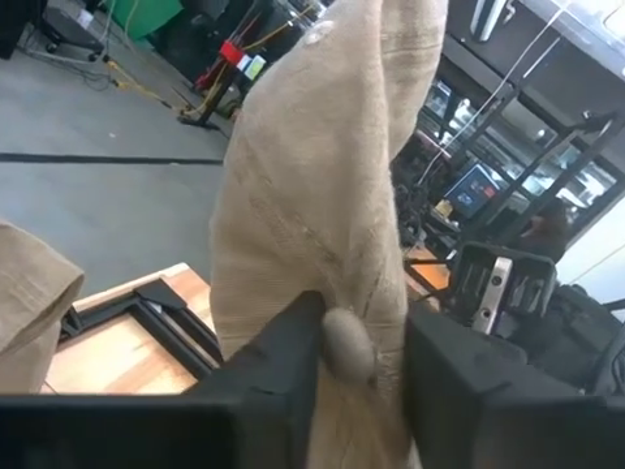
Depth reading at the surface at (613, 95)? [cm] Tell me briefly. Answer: Approximately 367 centimetres.
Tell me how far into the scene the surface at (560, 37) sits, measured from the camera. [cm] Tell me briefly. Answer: I'd estimate 371 centimetres.
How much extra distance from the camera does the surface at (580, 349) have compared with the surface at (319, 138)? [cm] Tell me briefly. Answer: Close to 18 centimetres.
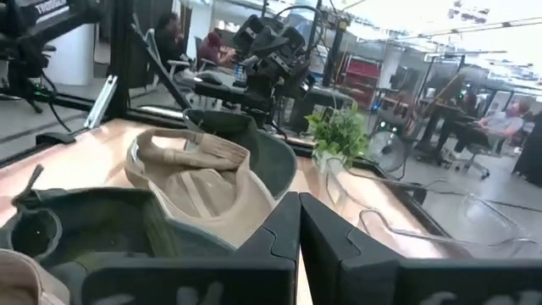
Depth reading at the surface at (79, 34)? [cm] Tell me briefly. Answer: Approximately 329 centimetres.
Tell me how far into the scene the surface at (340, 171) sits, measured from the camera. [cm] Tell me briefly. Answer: I'd estimate 68 centimetres.
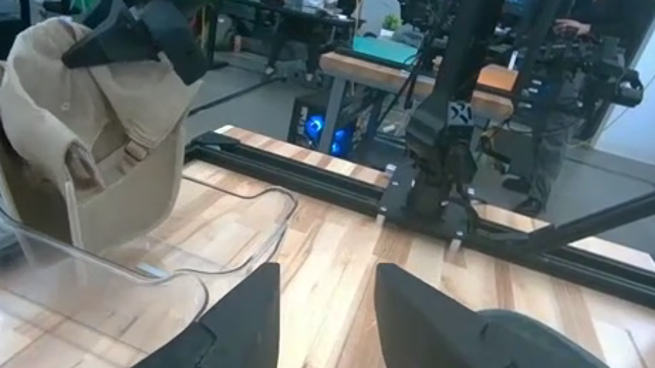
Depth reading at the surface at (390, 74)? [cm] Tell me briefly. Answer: Approximately 178 centimetres.
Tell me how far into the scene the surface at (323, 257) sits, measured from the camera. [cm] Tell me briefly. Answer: I'd estimate 55 centimetres.
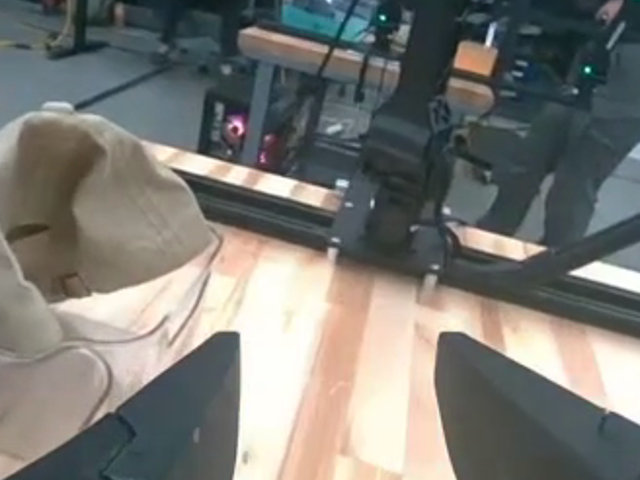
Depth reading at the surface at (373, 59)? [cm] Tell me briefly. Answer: Approximately 184 centimetres.
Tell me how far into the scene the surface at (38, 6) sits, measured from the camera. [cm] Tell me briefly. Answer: I'd estimate 490 centimetres.
